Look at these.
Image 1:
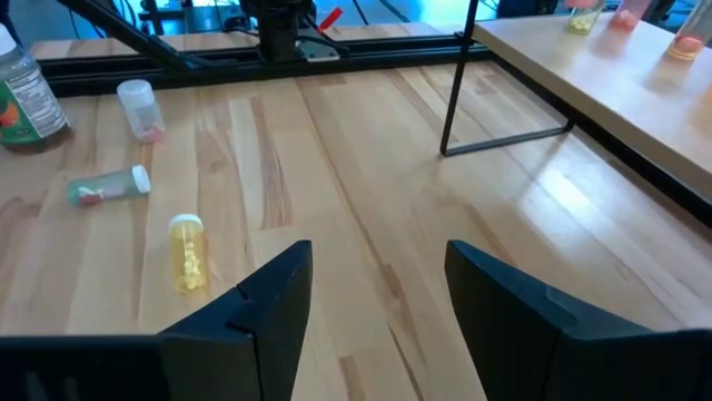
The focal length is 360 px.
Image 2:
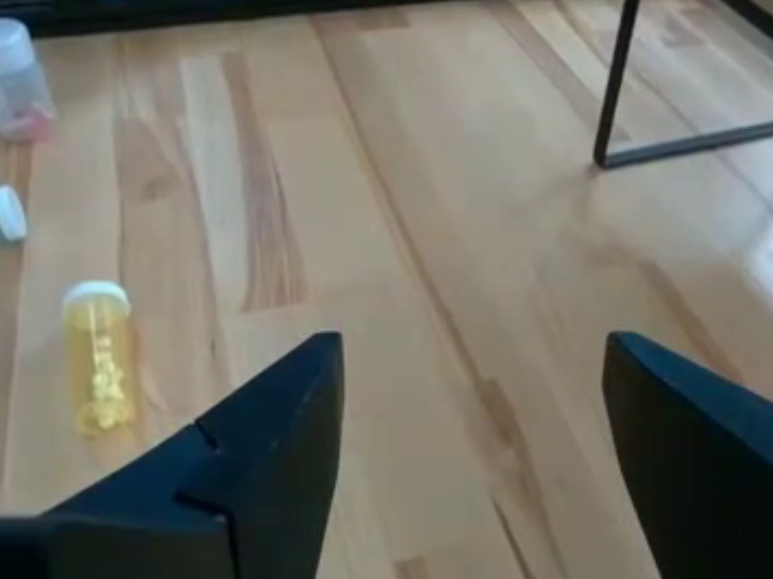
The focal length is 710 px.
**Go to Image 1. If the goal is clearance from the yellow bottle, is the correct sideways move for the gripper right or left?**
Right.

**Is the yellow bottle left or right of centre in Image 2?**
Left.

